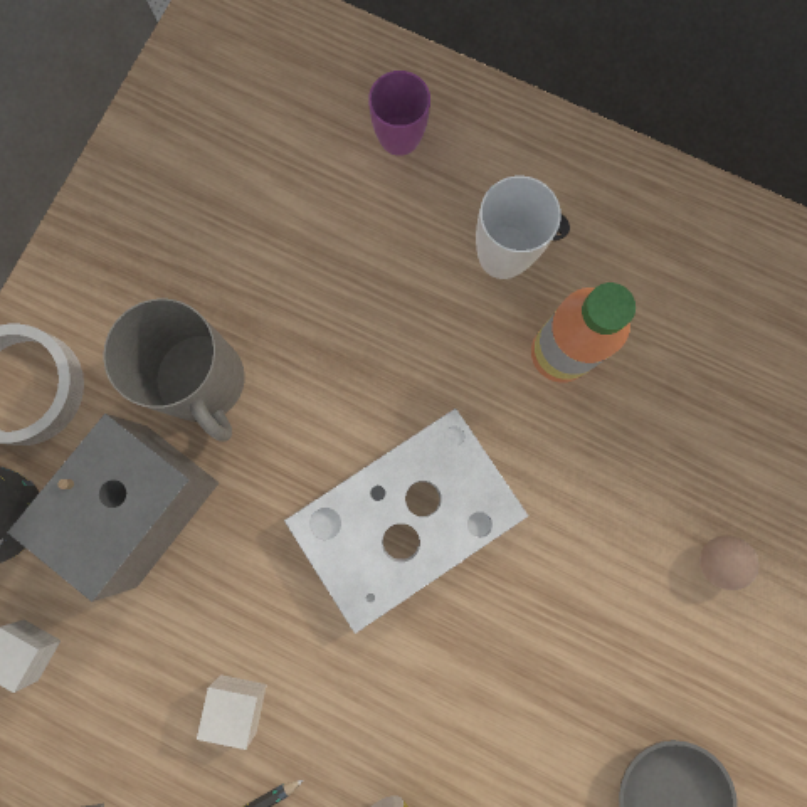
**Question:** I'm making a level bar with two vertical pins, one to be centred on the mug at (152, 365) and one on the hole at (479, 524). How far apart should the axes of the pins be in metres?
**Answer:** 0.247 m

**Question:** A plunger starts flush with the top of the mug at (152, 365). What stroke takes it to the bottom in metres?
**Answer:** 0.094 m

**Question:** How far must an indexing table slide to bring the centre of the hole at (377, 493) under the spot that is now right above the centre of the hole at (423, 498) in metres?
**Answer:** 0.034 m

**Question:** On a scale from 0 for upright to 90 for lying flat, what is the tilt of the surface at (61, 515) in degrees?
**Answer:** 90 deg

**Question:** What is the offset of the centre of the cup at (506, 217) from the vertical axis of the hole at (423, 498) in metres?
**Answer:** 0.210 m

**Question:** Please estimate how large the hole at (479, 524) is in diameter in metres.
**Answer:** 0.019 m

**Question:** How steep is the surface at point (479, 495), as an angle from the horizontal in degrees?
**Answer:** 0 deg

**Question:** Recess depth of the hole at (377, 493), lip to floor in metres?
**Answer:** 0.018 m

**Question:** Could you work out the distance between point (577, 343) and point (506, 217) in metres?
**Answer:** 0.148 m

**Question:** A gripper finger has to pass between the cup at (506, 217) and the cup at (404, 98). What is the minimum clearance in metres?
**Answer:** 0.083 m

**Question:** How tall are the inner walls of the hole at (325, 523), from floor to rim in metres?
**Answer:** 0.008 m

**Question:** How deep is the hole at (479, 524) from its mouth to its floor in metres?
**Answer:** 0.011 m

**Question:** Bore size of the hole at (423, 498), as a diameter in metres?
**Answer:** 0.027 m

